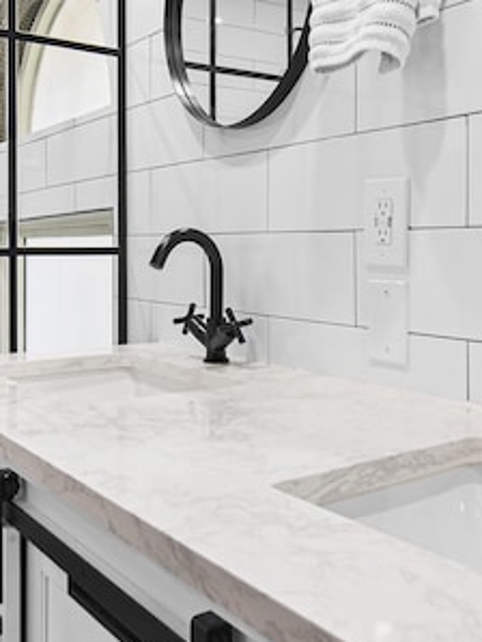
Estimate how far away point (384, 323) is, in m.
1.240
